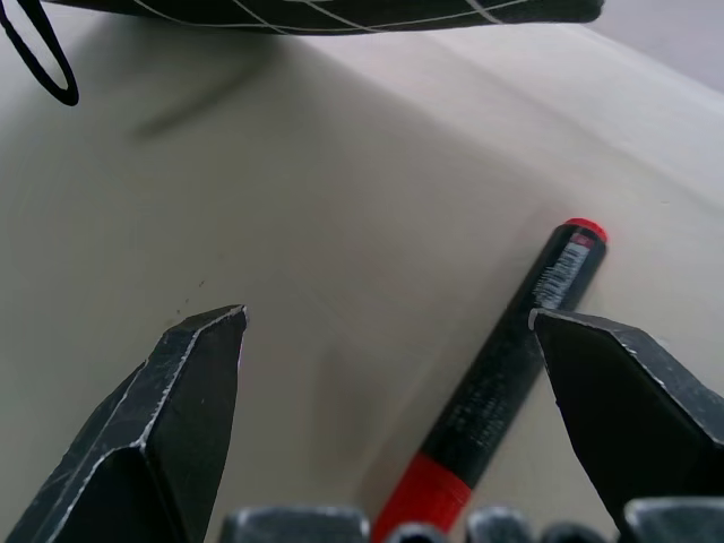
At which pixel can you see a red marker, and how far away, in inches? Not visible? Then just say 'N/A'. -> (x=498, y=390), 5 inches
